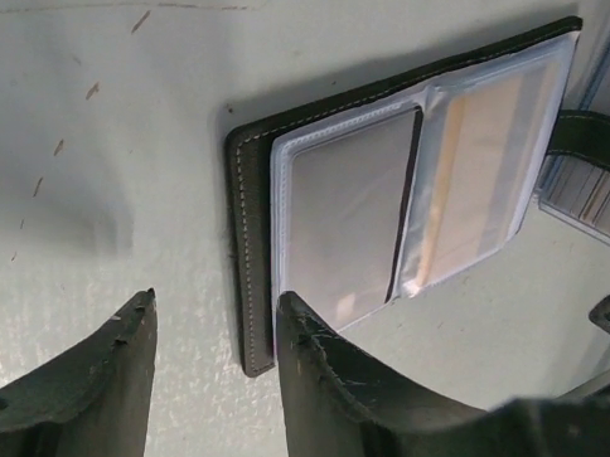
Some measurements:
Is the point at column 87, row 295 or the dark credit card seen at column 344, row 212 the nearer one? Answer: point at column 87, row 295
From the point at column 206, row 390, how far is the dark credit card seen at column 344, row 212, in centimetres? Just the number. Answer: 8.6
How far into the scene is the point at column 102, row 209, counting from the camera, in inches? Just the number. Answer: 5.4
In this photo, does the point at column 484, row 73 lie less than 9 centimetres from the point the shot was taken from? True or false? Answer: false
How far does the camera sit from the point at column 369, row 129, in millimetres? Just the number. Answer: 174
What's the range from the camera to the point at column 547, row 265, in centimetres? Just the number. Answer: 33.6
